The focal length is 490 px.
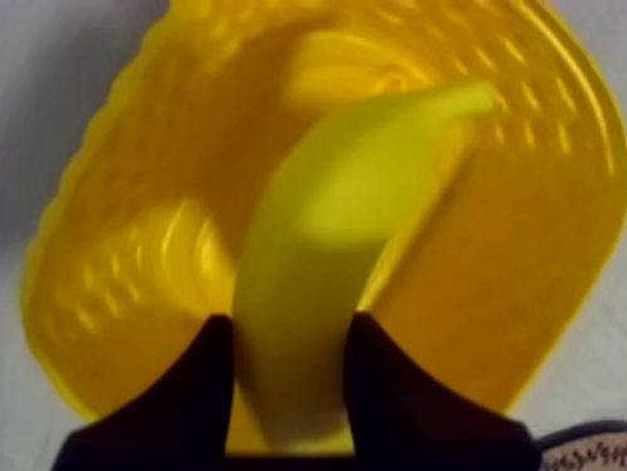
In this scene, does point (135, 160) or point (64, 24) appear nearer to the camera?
point (135, 160)

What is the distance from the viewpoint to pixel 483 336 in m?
0.21

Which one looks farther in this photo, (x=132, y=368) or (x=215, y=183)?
(x=215, y=183)

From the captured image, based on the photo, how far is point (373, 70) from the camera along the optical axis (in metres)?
0.25

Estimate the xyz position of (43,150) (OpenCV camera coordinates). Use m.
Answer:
(-0.158, -0.051, 0.250)

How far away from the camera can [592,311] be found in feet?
0.98

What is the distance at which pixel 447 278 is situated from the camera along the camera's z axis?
9.95 inches

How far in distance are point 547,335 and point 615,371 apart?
201 mm

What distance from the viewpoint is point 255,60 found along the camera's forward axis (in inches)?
8.99

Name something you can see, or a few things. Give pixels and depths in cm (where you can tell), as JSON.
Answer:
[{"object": "yellow basket", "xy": [124, 289], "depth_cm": 21.9}, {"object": "yellow banana", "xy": [331, 239]}]

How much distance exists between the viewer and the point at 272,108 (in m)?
0.25

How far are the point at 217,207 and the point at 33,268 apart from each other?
11.9cm

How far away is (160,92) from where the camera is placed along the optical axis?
0.574ft

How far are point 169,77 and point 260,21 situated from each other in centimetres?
6.2

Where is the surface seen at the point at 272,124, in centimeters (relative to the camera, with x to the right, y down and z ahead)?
(-2.1, -5.8, 24.9)

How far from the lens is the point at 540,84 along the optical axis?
199 mm

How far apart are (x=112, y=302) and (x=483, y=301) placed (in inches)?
6.90

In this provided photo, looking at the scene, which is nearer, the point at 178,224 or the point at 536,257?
the point at 536,257
